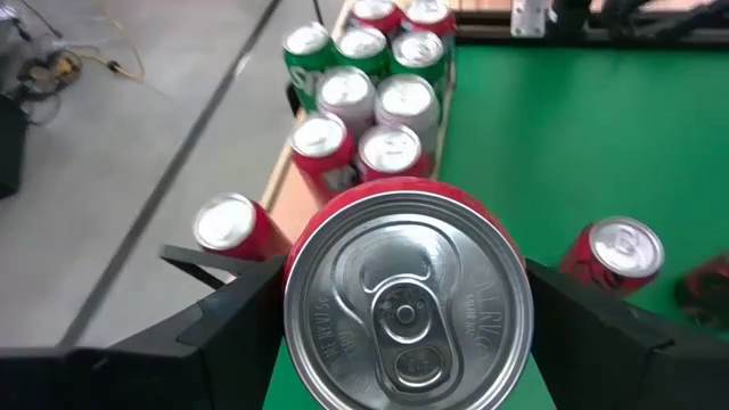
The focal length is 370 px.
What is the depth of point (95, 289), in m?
1.48
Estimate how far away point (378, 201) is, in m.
0.08
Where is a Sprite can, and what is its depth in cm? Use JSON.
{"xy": [308, 43], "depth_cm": 42.7}
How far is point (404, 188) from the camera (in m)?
0.08
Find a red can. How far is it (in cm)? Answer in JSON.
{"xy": [236, 232], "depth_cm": 31.3}
